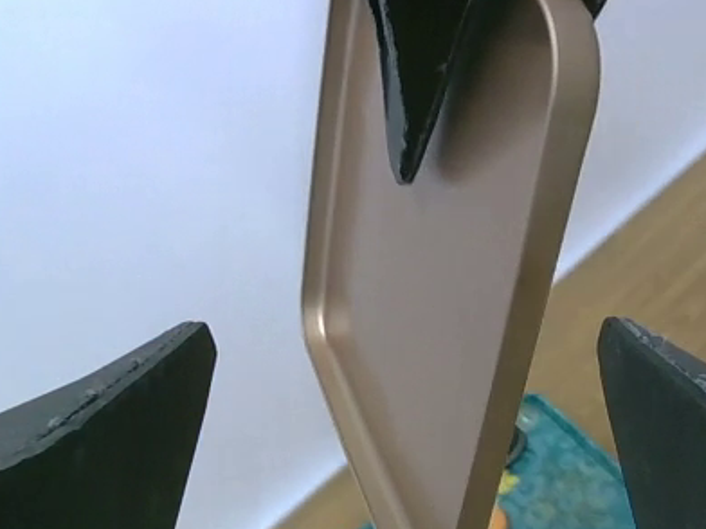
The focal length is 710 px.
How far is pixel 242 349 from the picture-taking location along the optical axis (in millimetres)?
696

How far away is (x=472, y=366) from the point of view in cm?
20.3

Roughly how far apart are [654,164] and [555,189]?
66.7 centimetres

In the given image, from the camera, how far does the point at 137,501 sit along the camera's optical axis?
0.113 m

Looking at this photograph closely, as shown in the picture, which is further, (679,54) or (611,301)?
(679,54)

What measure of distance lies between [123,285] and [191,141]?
14.5 centimetres

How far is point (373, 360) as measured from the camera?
30.0 cm

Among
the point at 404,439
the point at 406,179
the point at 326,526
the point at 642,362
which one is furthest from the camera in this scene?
the point at 326,526

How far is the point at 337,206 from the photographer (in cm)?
34.6

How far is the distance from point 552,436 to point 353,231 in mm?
316

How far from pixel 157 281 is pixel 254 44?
0.766 ft

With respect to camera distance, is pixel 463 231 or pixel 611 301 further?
pixel 611 301

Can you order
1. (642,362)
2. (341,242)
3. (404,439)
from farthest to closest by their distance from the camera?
1. (341,242)
2. (404,439)
3. (642,362)

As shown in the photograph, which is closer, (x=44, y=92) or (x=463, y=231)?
(x=463, y=231)

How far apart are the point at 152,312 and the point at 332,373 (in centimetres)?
37.1

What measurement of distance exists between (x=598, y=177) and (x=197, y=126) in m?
0.418

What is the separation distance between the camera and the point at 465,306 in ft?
0.690

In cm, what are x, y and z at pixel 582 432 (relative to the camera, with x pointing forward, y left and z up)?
(52.4, -17.5, -12.8)

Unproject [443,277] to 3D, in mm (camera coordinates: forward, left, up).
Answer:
(227, -30, -4)

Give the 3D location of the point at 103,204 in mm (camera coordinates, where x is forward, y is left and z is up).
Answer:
(638, 219, 53)

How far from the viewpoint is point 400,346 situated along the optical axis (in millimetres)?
269

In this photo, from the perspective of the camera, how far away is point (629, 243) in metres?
0.704

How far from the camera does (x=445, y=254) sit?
0.225 m
